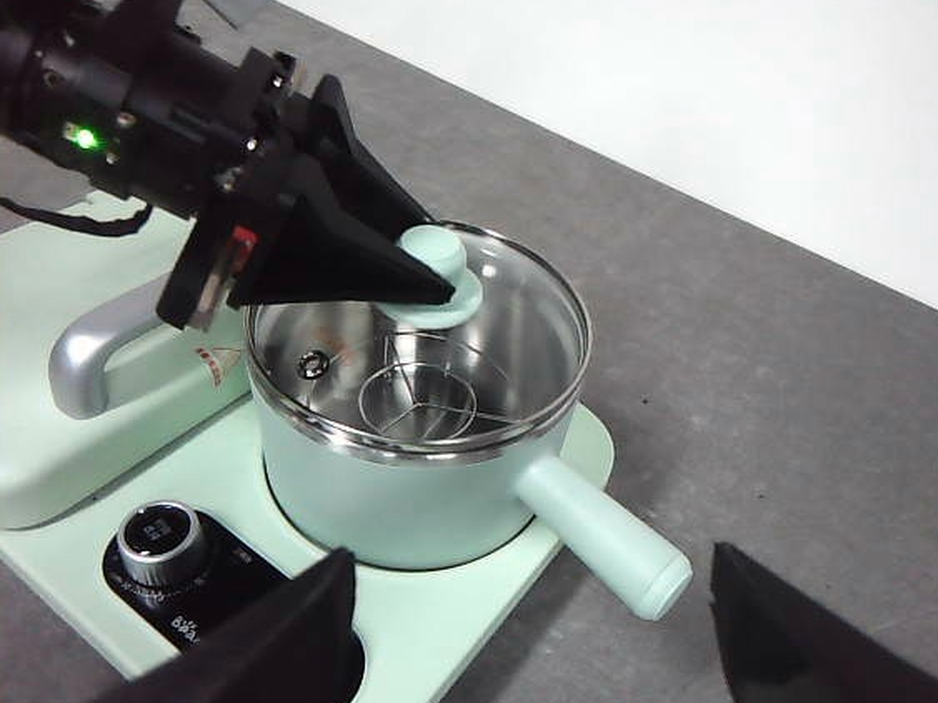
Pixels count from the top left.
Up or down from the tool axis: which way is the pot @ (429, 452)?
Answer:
Down.
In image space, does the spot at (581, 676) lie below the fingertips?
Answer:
Yes.
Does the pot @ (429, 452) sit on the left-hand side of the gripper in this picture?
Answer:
Yes.
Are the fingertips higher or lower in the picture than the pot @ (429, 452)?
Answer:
Lower.
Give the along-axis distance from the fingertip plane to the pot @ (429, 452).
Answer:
163 millimeters.
